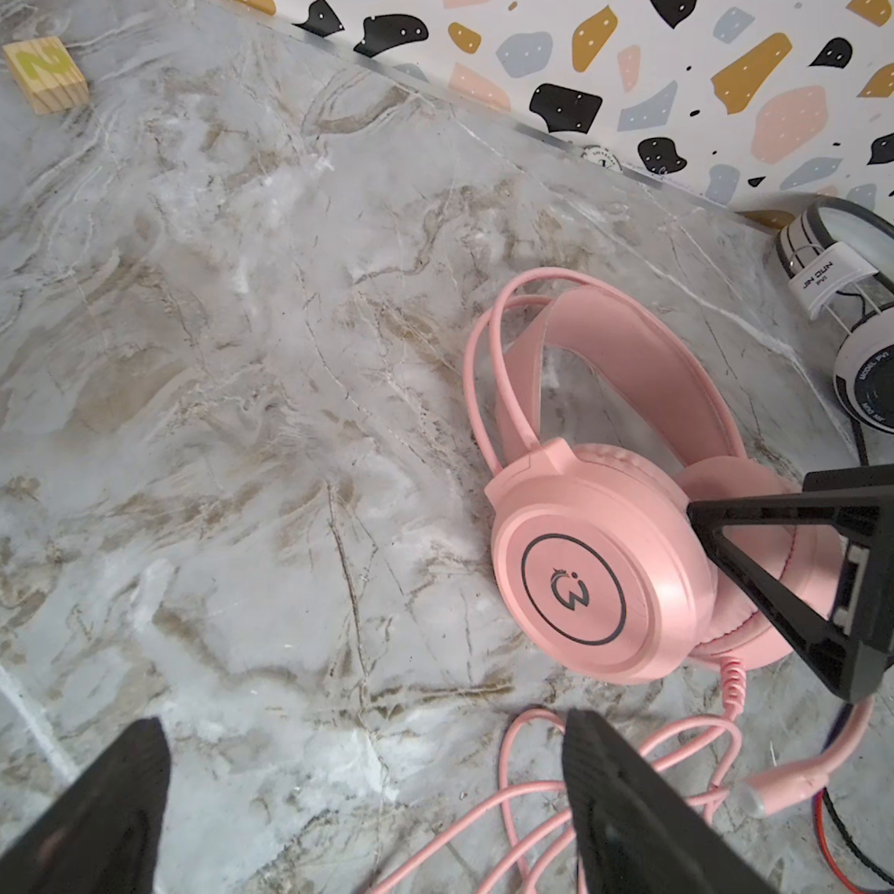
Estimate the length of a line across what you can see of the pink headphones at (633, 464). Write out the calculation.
True size ≈ 20.8 cm
Edge pixels: (603, 282), (669, 672)
Apparent size = √((669 - 603)² + (672 - 282)²) = 396 px
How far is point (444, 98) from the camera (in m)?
0.40
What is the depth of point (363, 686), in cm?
25.6
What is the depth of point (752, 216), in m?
0.50
